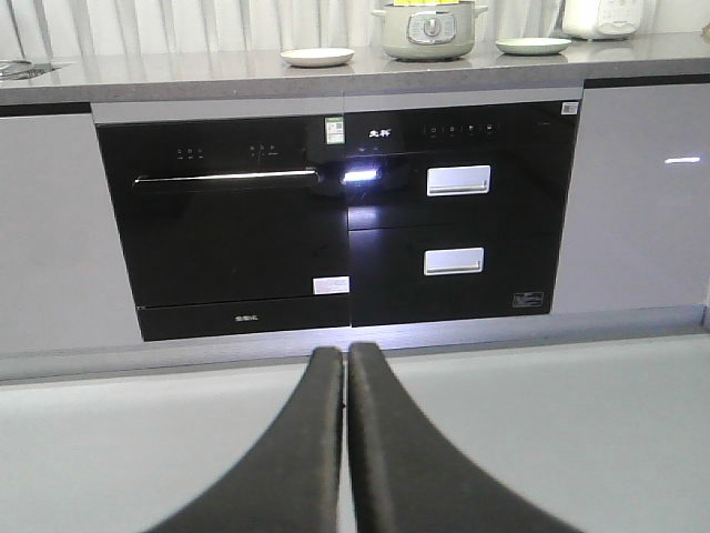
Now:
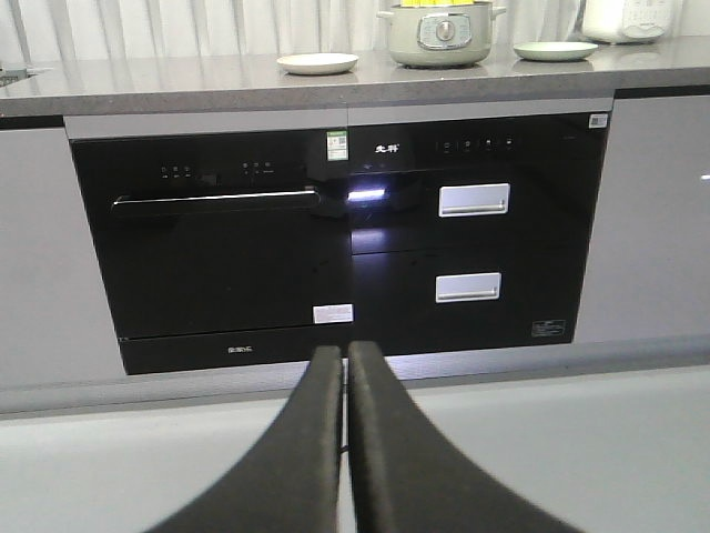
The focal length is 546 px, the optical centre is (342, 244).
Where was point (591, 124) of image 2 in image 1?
[563, 112]
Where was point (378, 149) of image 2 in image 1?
[372, 133]
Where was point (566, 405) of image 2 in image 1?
[543, 369]
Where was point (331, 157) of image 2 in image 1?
[329, 140]
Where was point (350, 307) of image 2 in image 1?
[346, 279]
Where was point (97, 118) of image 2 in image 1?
[120, 104]
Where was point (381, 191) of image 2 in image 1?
[373, 172]
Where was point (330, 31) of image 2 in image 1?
[329, 28]
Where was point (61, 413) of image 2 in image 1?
[83, 377]
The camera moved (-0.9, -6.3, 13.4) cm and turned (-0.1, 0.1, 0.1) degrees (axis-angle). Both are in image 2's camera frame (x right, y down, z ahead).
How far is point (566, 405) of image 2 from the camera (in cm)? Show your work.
Match in image 1: (543, 369)
Lens distortion: small
With the camera's turn undone = (543, 369) rotated by (0.1, -0.1, -0.1) degrees = (542, 368)
Parallax in y = 368 - 405 = -37 px
Pixels from centre = 368 - 244 = 124 px
Depth = (focal length * move down - pixels from centre * move ahead) / parallax = (546 * (-6.3) - 124 * 13.4) / (-37) = (-3439.8 - 1661.6) / (-37) = -5101.4 / (-37) = 137.9 cm
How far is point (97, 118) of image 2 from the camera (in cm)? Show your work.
Match in image 1: (120, 104)
Lens distortion: small
With the camera's turn undone = (120, 104) rotated by (0.1, -0.1, -0.1) degrees = (119, 103)
Parallax in x = 119 - 97 = 22 px
Pixels from centre = 119 - 342 = -223 px
Depth = (focal length * move right - pixels from centre * move ahead) / parallax = (546 * (-0.9) - (-223) * 13.4) / 22 = (-491.4 - (-2988.2)) / 22 = 2496.8 / 22 = 113.5 cm
